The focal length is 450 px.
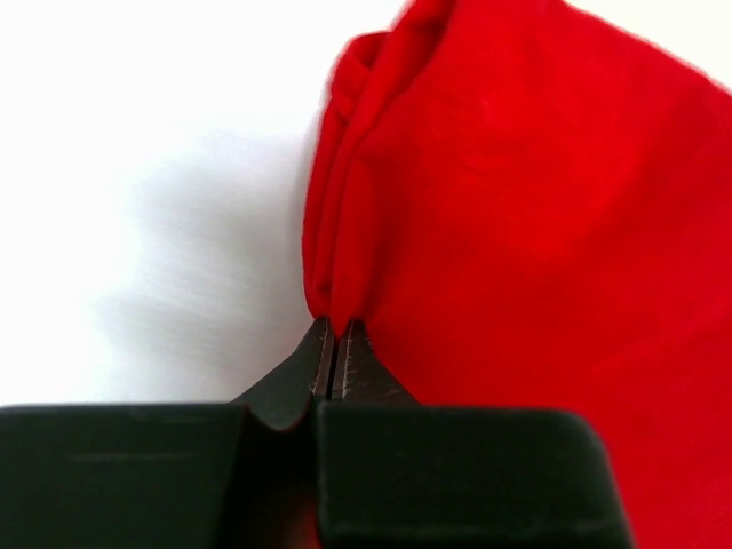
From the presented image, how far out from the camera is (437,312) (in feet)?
0.504

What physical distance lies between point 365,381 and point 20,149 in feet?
0.430

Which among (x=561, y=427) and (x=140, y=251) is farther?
(x=140, y=251)

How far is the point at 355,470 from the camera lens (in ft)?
0.102

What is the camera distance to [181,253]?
0.500 ft

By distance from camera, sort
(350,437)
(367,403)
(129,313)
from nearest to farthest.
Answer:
1. (350,437)
2. (367,403)
3. (129,313)

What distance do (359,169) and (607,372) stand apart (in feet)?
0.385

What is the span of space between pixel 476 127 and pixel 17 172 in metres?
0.146

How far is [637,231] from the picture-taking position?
0.508ft

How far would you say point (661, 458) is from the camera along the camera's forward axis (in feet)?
0.562

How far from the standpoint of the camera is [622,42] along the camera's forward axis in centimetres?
14.3

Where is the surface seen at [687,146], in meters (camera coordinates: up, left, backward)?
(0.044, -0.111, -0.149)

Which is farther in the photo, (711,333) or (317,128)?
(711,333)

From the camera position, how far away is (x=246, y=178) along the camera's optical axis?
146 millimetres

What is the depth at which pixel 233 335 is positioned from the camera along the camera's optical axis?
0.533ft

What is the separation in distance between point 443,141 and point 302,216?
0.170 ft

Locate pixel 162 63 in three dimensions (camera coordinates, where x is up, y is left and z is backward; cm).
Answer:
(6.5, 5.8, -13.4)

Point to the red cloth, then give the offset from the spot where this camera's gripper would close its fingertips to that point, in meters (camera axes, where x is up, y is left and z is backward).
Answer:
(515, 206), offset (0.041, -0.058, 0.000)
